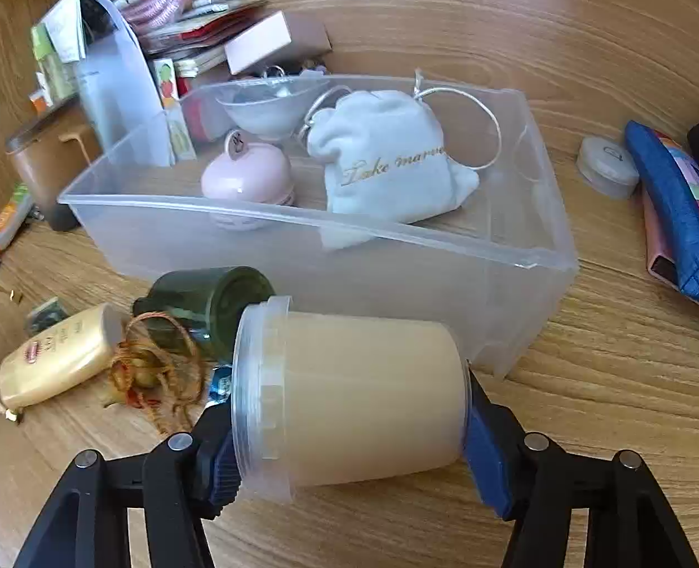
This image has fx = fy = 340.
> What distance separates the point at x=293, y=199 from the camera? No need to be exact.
9 in
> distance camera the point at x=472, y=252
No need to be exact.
4 in
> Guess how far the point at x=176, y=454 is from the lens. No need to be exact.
3 in
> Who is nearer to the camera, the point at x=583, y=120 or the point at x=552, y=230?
the point at x=552, y=230
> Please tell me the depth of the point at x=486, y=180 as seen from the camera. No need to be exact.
9 in
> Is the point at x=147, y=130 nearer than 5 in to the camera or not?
no
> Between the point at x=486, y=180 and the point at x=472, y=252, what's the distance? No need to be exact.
6 in
